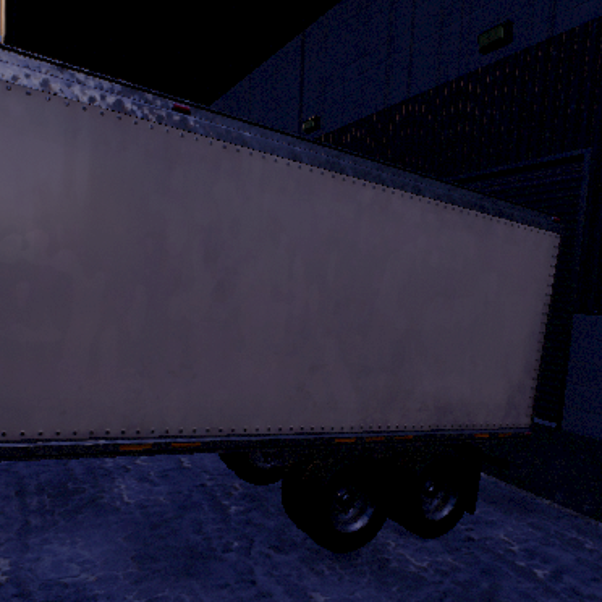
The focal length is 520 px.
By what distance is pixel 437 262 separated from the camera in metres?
5.68

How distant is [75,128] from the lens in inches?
152

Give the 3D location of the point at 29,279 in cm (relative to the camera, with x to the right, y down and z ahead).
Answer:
(-195, -14, 372)

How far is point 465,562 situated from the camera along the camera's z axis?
5402 mm

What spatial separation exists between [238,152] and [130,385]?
6.98 ft

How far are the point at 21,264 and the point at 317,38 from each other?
1029 cm

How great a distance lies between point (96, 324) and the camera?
3.95 metres

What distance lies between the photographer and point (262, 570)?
4827 millimetres

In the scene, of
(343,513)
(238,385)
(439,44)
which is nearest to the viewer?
(238,385)

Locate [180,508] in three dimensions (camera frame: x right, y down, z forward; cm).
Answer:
(-148, 256, 607)

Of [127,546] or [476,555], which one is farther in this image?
[476,555]

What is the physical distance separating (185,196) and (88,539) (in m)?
3.63

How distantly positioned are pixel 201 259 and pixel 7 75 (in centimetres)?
179

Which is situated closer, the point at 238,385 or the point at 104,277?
the point at 104,277

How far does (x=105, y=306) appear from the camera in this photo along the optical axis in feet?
13.1

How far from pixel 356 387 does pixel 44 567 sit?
340cm

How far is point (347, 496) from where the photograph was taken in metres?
5.39

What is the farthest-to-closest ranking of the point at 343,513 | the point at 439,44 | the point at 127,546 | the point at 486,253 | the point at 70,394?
the point at 439,44 > the point at 486,253 > the point at 343,513 > the point at 127,546 > the point at 70,394

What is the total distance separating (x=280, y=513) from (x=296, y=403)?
2151 mm

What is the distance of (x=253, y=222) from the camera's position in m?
4.57

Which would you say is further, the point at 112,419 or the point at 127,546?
the point at 127,546

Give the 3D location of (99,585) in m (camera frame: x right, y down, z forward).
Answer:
(-1.79, 2.52, 4.32)

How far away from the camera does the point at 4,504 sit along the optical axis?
5.74 meters
